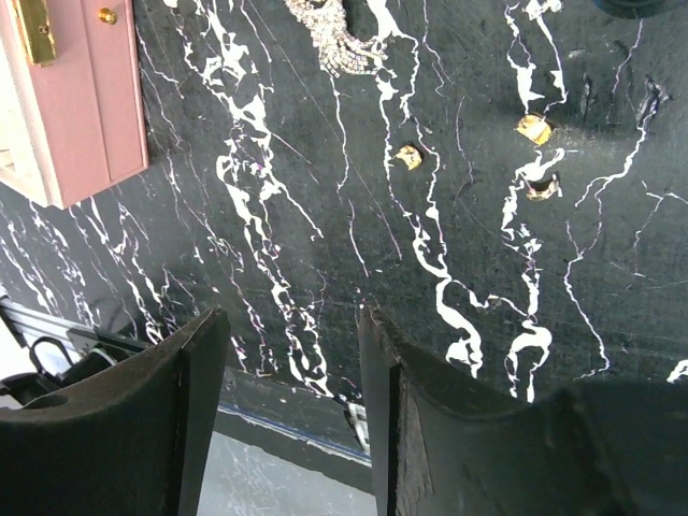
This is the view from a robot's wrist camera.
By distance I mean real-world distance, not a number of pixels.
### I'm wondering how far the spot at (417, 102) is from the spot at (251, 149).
0.12 m

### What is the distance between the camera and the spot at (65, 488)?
0.05 m

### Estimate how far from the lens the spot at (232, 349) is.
0.44 m

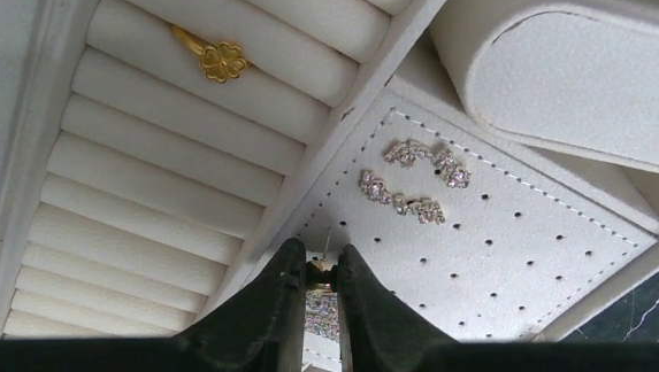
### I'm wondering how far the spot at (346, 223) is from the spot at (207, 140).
0.04 m

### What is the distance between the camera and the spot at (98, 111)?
0.12 m

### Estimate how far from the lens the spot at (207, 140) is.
0.13 m

